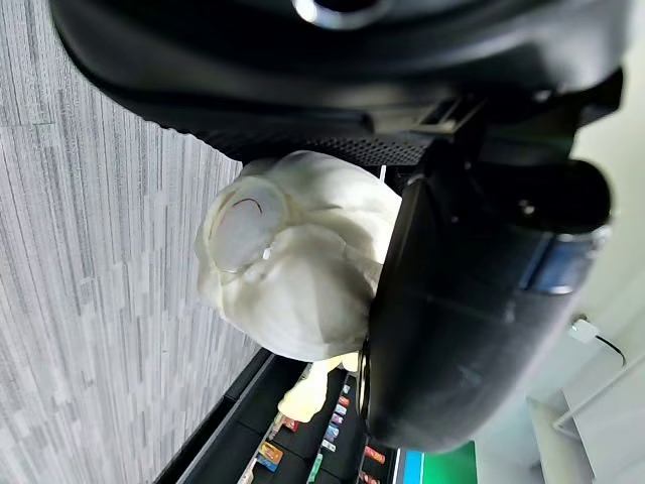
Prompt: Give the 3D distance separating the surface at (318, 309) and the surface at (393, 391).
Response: around 2.7 cm

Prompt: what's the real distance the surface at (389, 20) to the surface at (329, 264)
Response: around 5.3 cm

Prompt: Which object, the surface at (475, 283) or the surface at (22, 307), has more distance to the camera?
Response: the surface at (22, 307)

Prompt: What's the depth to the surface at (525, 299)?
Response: around 4.7 cm

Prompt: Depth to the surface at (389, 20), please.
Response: around 3.9 cm

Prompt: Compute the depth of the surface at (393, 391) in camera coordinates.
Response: around 6.5 cm

